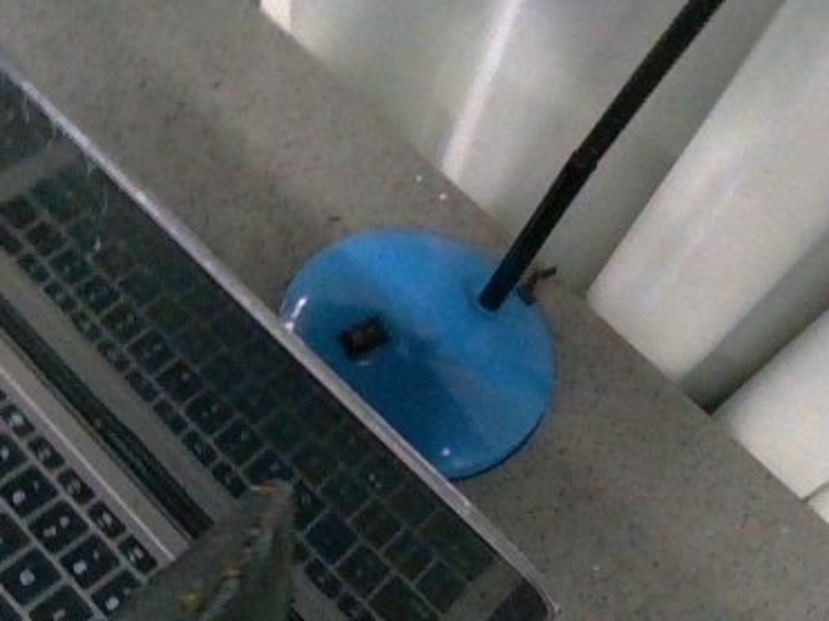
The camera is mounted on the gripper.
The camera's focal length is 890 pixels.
Which edge of the image, left or right, should be trimmed inward to remove the blue desk lamp at [427, 327] while keeping the laptop at [36, 389]?
Answer: Right.
To carry something from the laptop at [36, 389] over to the blue desk lamp at [427, 327], which direction in the camera image does the arm travel, left or right?
Answer: Right.
